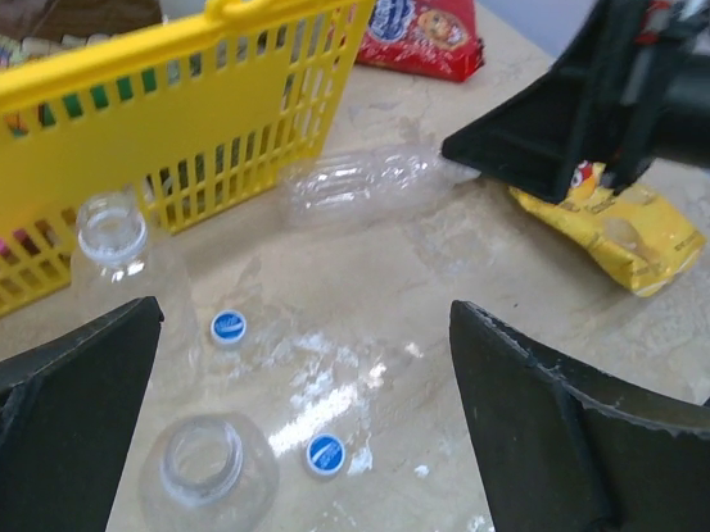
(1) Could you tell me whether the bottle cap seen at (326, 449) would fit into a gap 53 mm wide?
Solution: yep
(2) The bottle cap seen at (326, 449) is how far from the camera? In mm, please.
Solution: Estimated at 369 mm.
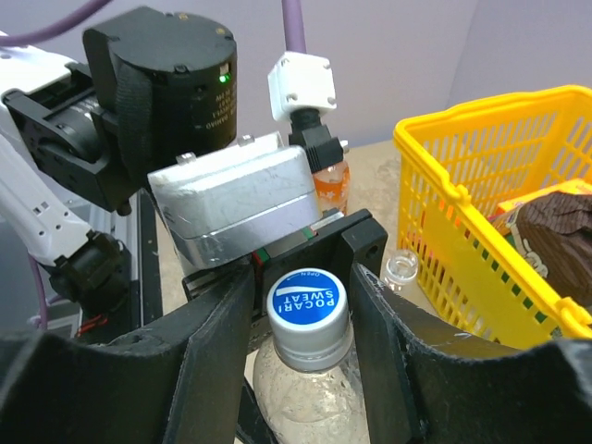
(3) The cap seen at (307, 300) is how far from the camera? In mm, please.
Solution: Estimated at 128 mm.
